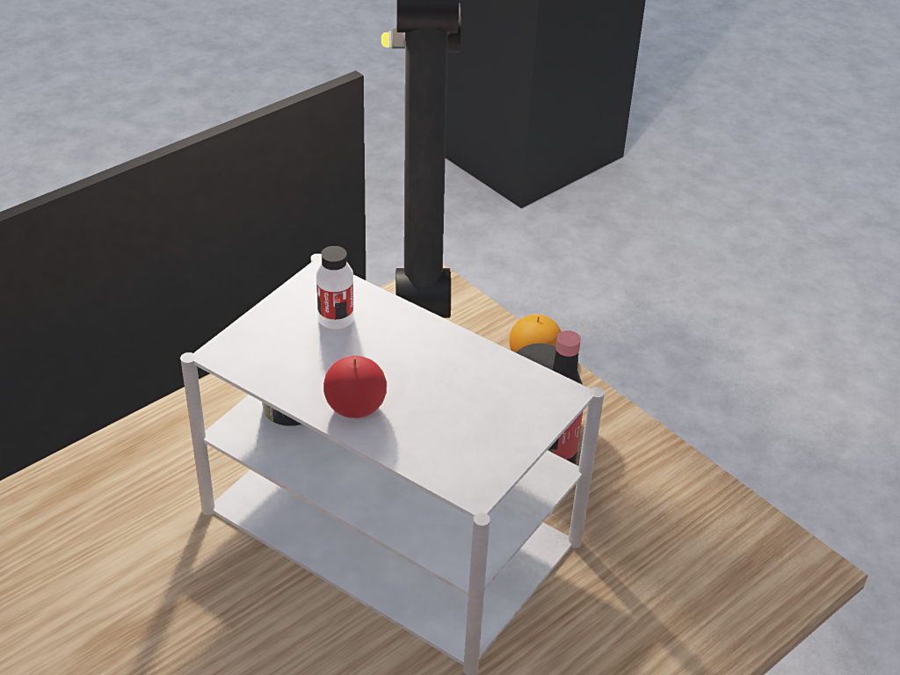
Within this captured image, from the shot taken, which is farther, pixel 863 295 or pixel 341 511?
pixel 863 295

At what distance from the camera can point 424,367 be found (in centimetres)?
153.7

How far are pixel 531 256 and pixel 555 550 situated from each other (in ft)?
5.08

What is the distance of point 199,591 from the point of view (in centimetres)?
161.6

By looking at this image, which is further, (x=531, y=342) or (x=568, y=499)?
(x=531, y=342)

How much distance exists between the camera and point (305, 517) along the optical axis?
1.70 meters

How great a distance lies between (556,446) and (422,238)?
327 millimetres

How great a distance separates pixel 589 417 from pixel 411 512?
0.24m

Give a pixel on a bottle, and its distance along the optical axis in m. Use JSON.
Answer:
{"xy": [335, 289], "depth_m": 1.543}

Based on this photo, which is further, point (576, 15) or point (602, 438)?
point (576, 15)

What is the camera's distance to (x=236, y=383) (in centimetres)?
150.6

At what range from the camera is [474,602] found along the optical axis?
1445 mm

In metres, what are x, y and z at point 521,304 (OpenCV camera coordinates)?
(0.164, -0.076, 3.013)

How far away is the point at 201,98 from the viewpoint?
11.929ft

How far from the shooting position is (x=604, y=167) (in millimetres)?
3446

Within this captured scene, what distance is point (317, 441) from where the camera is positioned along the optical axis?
162.3 centimetres

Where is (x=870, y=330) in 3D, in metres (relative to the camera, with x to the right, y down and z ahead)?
(0.957, -0.017, 2.985)

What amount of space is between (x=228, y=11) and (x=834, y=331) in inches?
83.10
